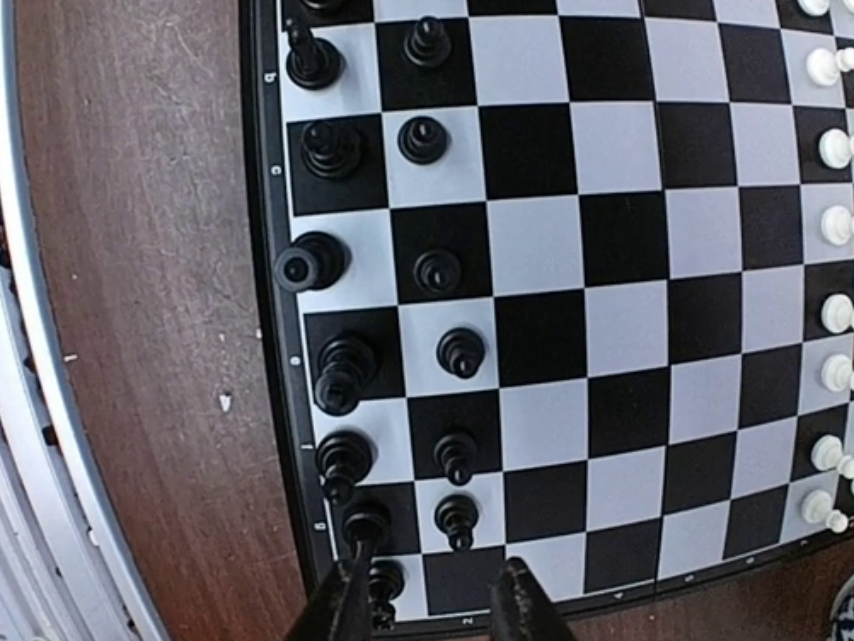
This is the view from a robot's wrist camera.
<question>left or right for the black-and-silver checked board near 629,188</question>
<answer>Right.</answer>
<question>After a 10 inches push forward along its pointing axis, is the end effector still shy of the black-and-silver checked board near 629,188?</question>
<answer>No.</answer>
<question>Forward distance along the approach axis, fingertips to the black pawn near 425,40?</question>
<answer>~11.5 centimeters.</answer>
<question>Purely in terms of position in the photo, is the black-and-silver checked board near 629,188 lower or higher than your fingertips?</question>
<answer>Higher.</answer>
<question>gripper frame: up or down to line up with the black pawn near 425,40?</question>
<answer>Up.</answer>
